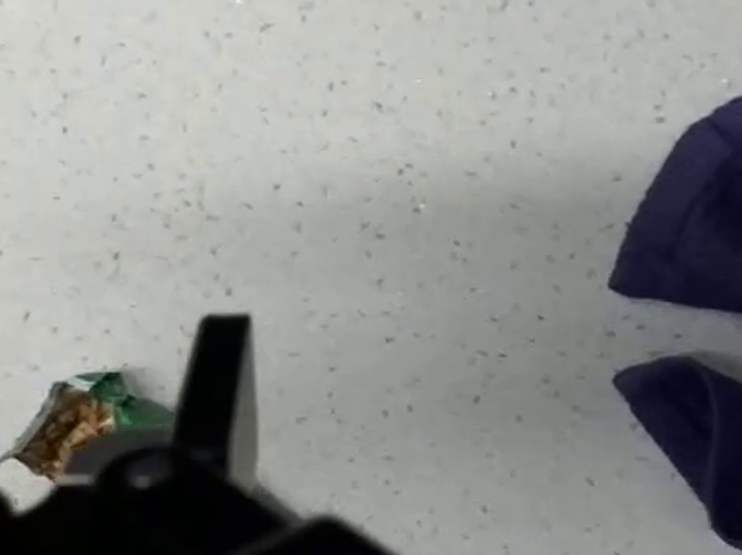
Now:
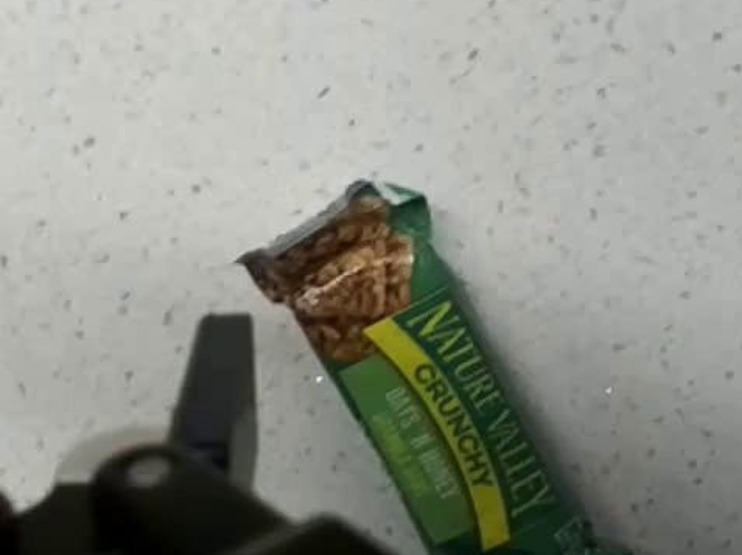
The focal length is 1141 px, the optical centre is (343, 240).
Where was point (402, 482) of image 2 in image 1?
out of view
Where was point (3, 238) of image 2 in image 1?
out of view
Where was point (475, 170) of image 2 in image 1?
[152, 333]
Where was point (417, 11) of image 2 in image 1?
[68, 239]
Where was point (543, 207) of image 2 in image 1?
hidden
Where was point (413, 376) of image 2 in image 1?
hidden
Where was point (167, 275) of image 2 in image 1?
out of view
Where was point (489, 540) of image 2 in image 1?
out of view
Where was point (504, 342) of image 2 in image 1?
hidden
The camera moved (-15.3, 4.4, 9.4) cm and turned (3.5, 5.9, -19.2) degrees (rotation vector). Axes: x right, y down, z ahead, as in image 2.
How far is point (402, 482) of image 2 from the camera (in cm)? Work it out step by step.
Same point in image 1: out of view, so can't triangulate
Estimated depth ≈ 29.2 cm
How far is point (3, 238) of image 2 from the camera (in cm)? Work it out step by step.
Same point in image 1: out of view, so can't triangulate
Estimated depth ≈ 30.8 cm
